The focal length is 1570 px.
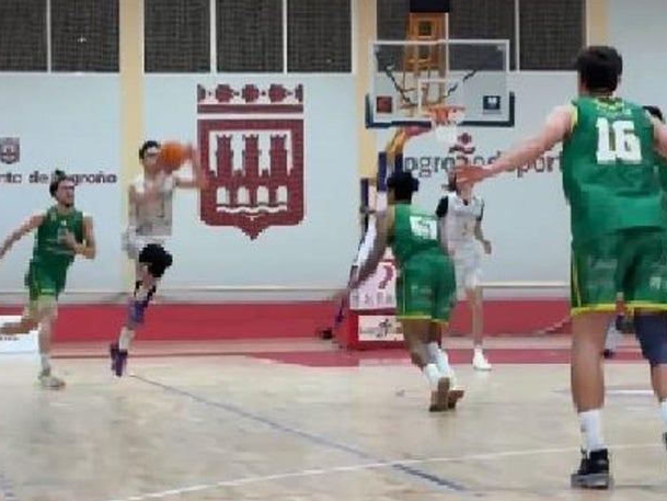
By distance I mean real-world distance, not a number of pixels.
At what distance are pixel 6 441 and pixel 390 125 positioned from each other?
1433 cm

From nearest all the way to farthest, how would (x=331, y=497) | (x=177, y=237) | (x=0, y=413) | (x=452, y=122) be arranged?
(x=331, y=497) → (x=0, y=413) → (x=452, y=122) → (x=177, y=237)

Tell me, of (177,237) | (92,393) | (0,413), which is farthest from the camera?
(177,237)

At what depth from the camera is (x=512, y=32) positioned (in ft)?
89.5

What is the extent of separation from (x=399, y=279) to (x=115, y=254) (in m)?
15.8

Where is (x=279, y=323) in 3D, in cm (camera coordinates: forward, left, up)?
(2608, 89, -122)

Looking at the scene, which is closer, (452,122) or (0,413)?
(0,413)

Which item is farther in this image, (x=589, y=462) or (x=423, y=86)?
(x=423, y=86)

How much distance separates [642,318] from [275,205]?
2019cm

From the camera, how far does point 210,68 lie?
87.8 feet

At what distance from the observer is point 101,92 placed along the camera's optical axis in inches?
1050

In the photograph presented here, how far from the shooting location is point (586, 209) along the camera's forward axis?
6.93m

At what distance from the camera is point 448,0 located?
2277cm

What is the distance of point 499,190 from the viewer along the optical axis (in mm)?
27493

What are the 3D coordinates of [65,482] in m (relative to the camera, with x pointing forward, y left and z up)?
(7.25, 1.23, -1.07)

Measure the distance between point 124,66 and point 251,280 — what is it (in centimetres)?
422

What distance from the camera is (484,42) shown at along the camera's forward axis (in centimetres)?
2381

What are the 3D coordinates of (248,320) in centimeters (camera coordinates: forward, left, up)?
(2610, 142, -116)

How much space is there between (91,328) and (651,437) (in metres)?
17.2

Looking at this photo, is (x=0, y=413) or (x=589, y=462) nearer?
(x=589, y=462)

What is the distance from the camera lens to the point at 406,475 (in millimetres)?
7347

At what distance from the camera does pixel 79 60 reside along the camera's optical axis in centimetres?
2656

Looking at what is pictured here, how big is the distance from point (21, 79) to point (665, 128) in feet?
67.4
